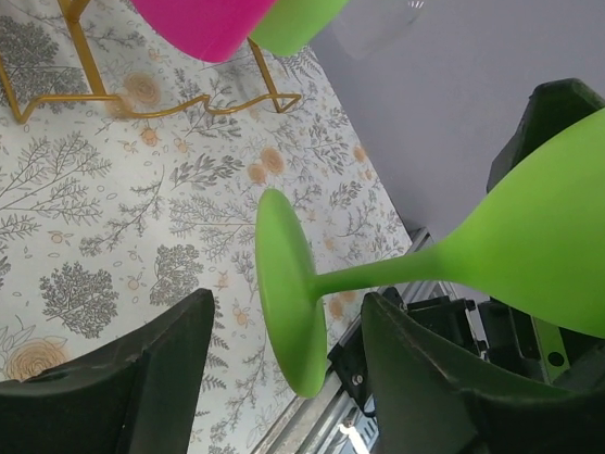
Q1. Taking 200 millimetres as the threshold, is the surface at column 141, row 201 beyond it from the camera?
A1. yes

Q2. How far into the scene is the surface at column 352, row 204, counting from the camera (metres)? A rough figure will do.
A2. About 0.67 metres from the camera.

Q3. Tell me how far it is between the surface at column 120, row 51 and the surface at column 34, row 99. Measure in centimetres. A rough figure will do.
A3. approx 12 centimetres

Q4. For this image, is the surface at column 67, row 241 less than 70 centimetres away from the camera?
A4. yes

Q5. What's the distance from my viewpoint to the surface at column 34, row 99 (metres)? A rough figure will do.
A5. Roughly 0.35 metres from the viewpoint.

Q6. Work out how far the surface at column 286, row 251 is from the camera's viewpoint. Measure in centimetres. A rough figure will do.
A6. Roughly 15 centimetres.

